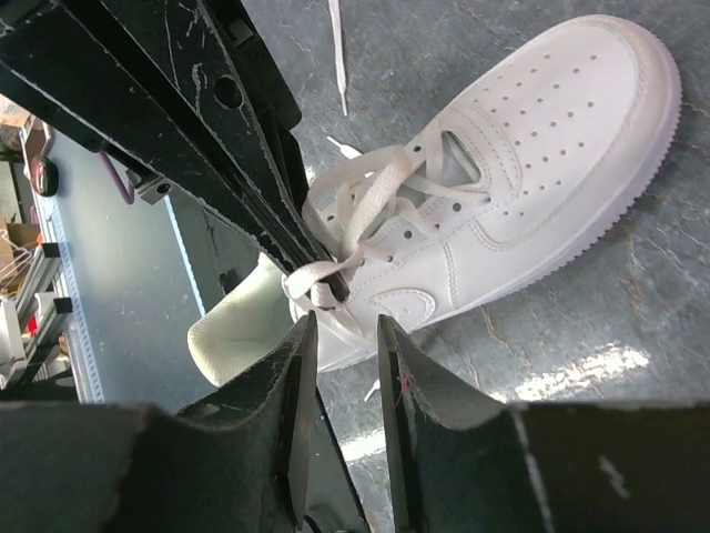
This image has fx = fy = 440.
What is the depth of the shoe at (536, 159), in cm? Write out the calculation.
Physical size ≈ 19.8 cm
Edges: (292, 316), (676, 70)
Apparent size = sqrt((676 - 292)^2 + (316 - 70)^2) = 456 px
Depth = focal length * physical size / apparent size = 440 * 19.8 / 456 = 19.1 cm
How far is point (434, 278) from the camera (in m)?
0.22
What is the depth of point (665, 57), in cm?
17.5
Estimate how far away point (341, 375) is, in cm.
34.8
